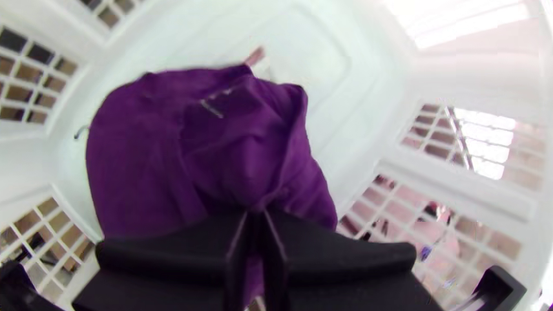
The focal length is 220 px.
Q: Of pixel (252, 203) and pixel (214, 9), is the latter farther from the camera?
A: Yes.
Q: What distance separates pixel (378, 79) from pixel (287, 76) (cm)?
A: 12.3
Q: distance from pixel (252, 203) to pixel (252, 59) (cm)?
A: 17.4
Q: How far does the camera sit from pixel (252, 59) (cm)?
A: 21.7
